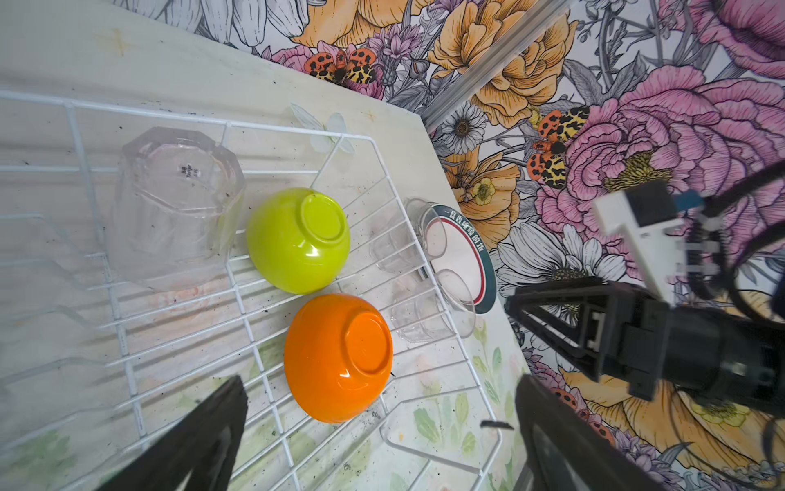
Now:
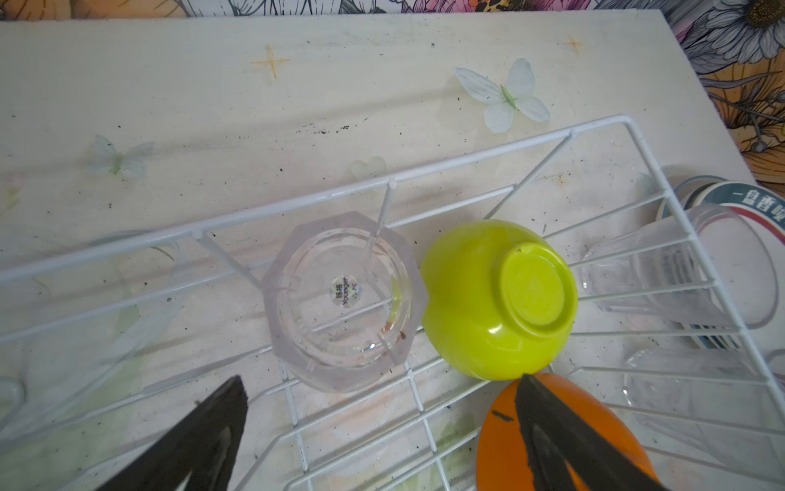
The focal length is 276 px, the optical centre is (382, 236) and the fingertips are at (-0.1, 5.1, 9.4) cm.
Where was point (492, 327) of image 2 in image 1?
[298, 244]
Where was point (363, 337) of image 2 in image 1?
[200, 197]
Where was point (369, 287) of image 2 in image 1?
[206, 174]
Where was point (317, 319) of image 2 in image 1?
[163, 180]
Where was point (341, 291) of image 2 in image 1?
[185, 171]
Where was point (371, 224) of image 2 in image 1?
[211, 141]
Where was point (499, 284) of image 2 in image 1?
[300, 213]
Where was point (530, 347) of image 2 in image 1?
[320, 253]
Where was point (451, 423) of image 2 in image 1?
[268, 329]
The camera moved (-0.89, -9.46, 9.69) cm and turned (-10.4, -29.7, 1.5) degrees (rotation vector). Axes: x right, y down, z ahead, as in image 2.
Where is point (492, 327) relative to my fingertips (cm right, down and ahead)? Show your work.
Same point in image 1: (298, 244)
Lens distortion: small
With the camera's turn undone = (298, 244) rotated by (10.4, 29.7, -1.5) degrees = (444, 193)
Parallax in y = 193 − 327 = -134 px
Pixels from centre = 193 − 236 = -43 px
Depth = (focal length × move down − pixels from centre × move ahead) ÷ parallax = (276 × (-9.46) − (-43) × 9.69) ÷ (-134) = (-2610.96 − (-416.67)) ÷ (-134) = -2194.29 ÷ (-134) = 16.4 cm
Right of the camera ≈ 6.5 cm
Down from the camera ≈ 5.1 cm
Offset = (right, down, depth) − fingertips = (6.5, 5.1, 16.4) − (-0.1, 5.1, 9.4) = (6.6, 0.0, 7.0) cm
Would the fingertips close on that exact spot? no
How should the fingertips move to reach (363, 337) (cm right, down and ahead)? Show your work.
Same point in image 1: (200, 197)
Lens distortion: small
With the camera's turn undone = (200, 197) rotated by (10.4, 29.7, -1.5) degrees = (360, 157)
Parallax in y = 157 − 337 = -180 px
Pixels from centre = 157 − 236 = -79 px
Depth = (focal length × move down − pixels from centre × move ahead) ÷ parallax = (276 × (-9.46) − (-79) × 9.69) ÷ (-180) = (-2610.96 − (-765.51)) ÷ (-180) = -1845.45 ÷ (-180) = 10.3 cm
Right of the camera ≈ -0.7 cm
Down from the camera ≈ 3.5 cm
Offset = (right, down, depth) − fingertips = (-0.7, 3.5, 10.3) − (-0.1, 5.1, 9.4) = (-0.6, -1.6, 0.9) cm
Would the fingertips close on that exact spot? maybe
